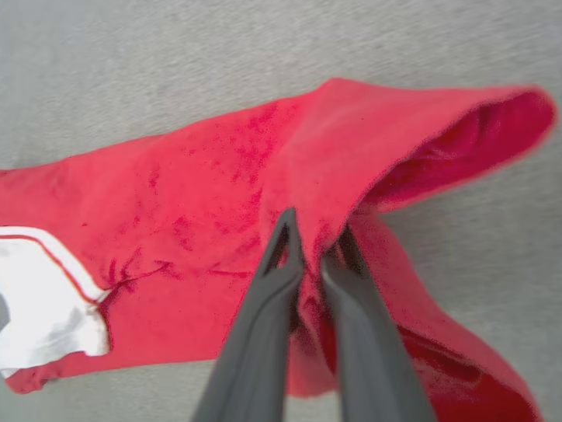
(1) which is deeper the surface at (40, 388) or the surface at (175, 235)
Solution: The surface at (40, 388).
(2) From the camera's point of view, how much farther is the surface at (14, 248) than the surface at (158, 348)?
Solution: 0.059 m.
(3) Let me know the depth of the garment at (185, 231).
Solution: 0.250 m.
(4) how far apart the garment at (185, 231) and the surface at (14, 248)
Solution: 0.182 m.
